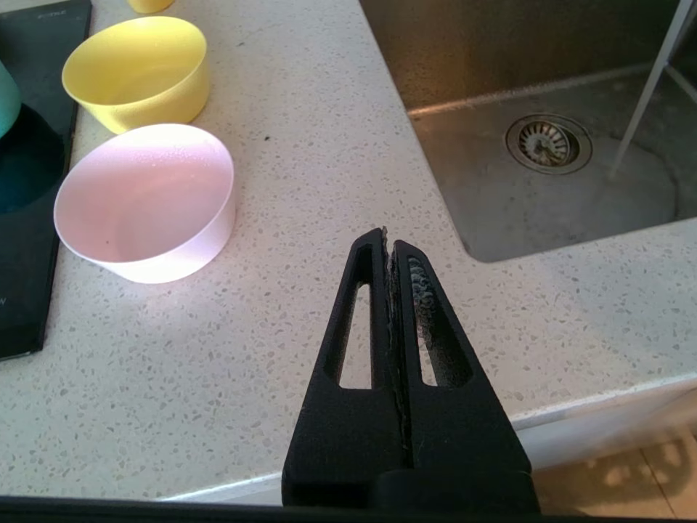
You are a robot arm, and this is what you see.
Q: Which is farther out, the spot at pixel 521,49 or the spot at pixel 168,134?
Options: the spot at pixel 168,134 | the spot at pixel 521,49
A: the spot at pixel 521,49
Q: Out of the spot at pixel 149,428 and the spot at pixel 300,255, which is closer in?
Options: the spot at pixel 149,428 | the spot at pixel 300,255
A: the spot at pixel 149,428
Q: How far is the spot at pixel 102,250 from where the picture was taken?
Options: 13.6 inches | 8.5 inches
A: 13.6 inches
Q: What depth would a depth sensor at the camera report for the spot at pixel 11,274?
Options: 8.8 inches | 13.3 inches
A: 13.3 inches
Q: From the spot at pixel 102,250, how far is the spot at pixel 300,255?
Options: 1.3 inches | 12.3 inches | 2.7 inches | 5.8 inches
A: 5.8 inches
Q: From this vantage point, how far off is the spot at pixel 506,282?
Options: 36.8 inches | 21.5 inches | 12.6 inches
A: 12.6 inches
